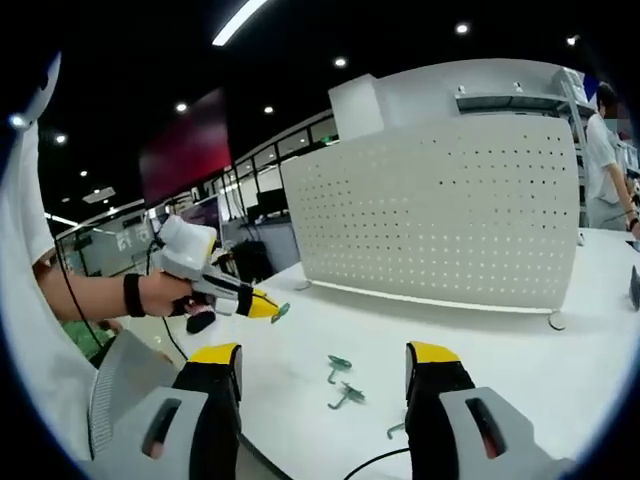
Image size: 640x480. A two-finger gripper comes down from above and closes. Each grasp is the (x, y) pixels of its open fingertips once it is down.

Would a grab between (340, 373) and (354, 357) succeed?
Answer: Yes

